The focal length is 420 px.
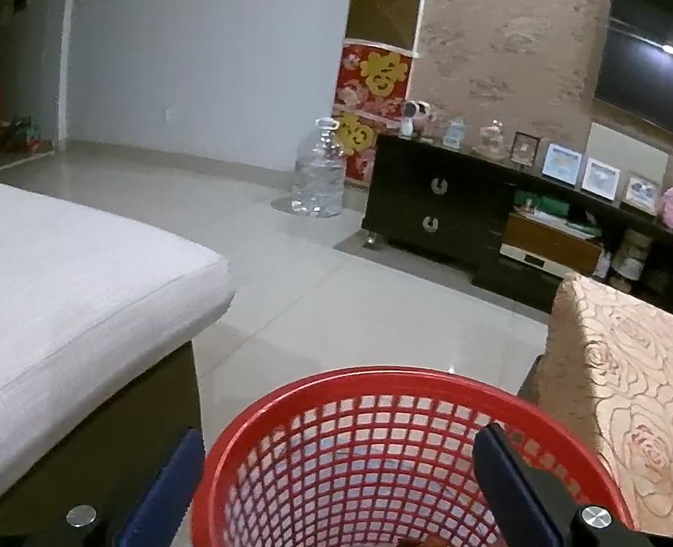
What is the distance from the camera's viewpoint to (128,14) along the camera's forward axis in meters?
2.19

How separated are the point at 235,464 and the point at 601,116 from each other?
1.83 meters

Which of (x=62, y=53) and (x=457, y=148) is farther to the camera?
(x=62, y=53)

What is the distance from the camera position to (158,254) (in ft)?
1.35

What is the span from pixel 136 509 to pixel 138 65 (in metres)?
2.92

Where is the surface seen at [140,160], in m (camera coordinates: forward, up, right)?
(2.491, 0.759, -1.257)

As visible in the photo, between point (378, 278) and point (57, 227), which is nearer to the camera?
point (57, 227)

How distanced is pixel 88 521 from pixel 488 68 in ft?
6.20

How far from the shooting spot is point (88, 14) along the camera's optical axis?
2321 millimetres

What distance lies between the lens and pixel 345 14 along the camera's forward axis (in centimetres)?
171.3

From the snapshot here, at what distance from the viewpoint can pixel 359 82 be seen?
1.79 metres

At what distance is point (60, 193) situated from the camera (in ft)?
6.28

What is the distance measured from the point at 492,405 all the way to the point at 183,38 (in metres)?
2.57

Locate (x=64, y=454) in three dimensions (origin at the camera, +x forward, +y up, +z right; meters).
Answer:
(0.301, -0.156, -0.249)

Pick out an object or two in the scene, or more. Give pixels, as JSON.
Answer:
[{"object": "red mesh basket", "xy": [282, 416]}]

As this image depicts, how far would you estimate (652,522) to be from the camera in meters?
0.21

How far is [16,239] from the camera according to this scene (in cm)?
38.7

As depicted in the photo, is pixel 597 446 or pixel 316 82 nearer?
pixel 597 446
